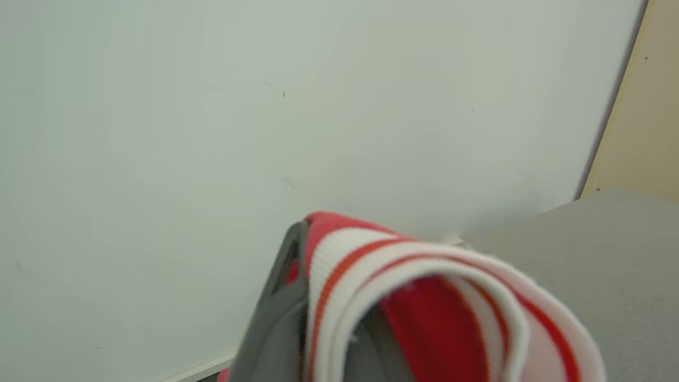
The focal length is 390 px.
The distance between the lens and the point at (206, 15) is 54.9 cm.
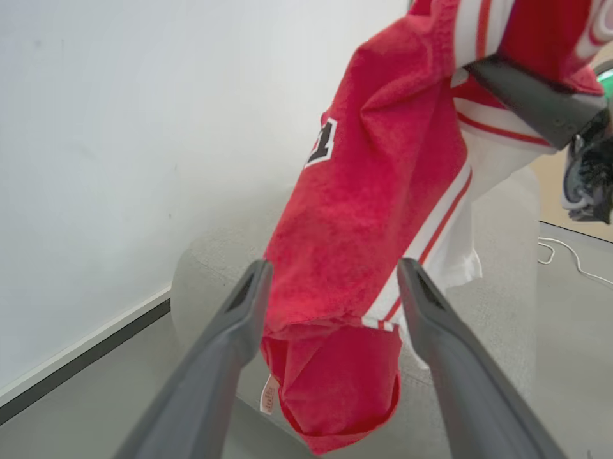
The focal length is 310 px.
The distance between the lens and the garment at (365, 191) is 16.7 cm.
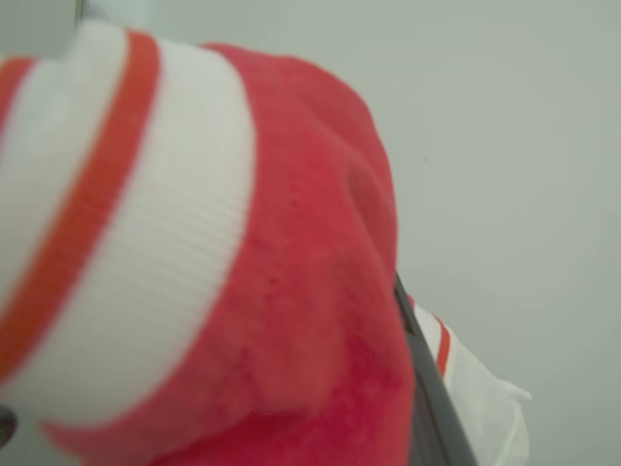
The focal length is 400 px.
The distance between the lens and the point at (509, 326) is 51.8 cm.
